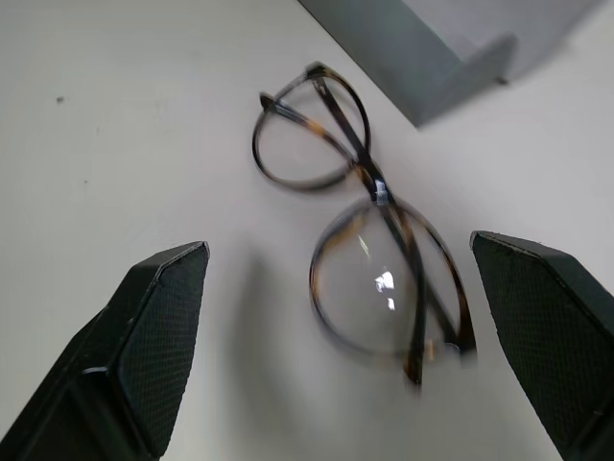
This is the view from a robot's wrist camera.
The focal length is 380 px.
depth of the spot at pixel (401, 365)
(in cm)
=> 12.7 centimetres
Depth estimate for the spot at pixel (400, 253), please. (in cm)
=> 14.7 centimetres
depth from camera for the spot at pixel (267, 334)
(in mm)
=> 126 millimetres
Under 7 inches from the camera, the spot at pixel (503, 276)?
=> yes
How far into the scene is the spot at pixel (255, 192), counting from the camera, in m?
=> 0.151 metres
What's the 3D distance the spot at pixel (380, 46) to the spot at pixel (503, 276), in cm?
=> 13.0 centimetres
